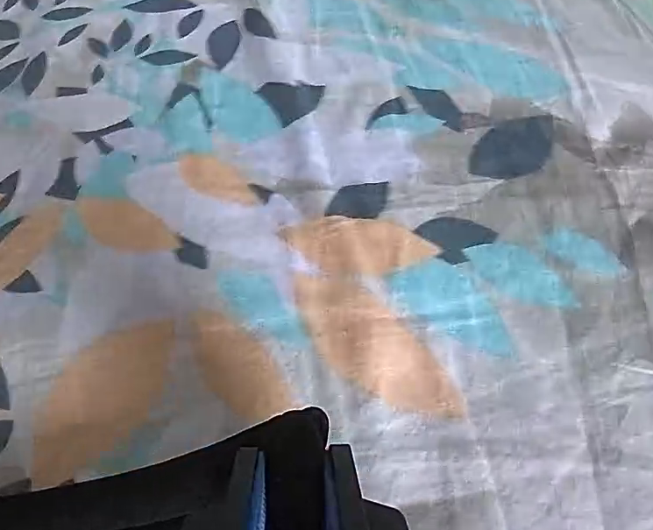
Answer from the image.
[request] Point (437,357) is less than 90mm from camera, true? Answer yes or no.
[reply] No
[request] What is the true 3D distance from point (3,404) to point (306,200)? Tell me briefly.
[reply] 120mm or so.
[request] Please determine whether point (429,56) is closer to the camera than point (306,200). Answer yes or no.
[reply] No
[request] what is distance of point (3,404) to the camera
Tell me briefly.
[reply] Looks like 139mm.
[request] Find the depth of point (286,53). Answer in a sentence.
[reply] Its depth is about 219mm.
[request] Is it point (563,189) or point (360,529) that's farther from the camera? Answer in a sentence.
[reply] Point (563,189) is the more distant one.
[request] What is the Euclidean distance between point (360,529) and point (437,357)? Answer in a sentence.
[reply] They're about 89mm apart.
